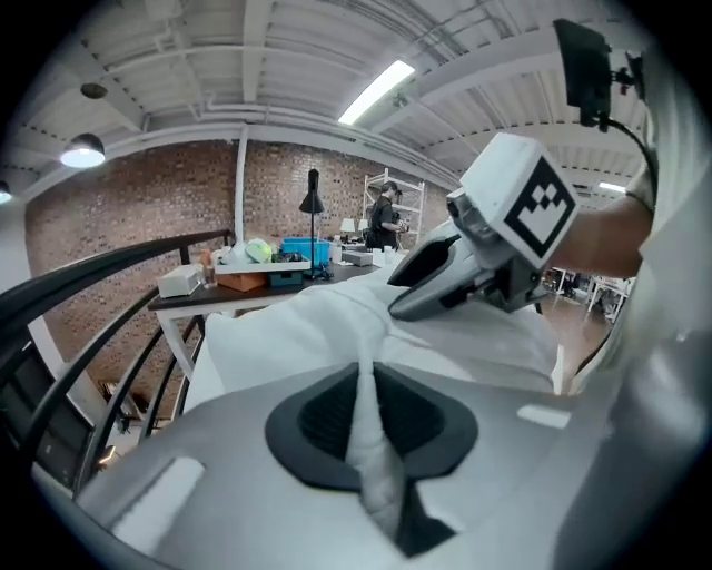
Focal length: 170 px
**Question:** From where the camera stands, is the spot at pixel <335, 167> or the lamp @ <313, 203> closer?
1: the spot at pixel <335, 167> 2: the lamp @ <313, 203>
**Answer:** 2

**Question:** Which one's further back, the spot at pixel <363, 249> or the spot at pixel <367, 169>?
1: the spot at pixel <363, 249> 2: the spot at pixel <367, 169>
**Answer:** 2

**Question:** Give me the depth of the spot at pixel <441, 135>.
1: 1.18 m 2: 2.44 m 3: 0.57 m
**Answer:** 2

